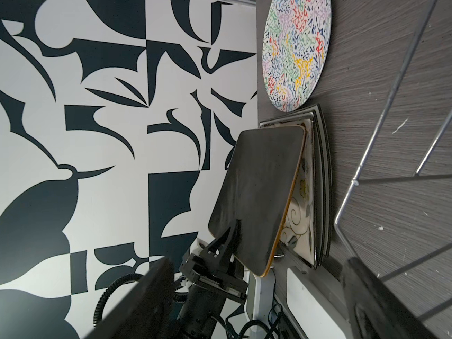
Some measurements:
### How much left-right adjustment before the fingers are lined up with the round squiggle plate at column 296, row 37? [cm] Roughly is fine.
right: 7 cm

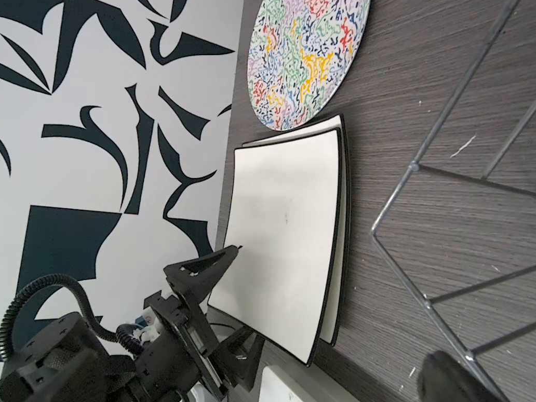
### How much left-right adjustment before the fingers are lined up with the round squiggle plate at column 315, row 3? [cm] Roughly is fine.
right: 7 cm

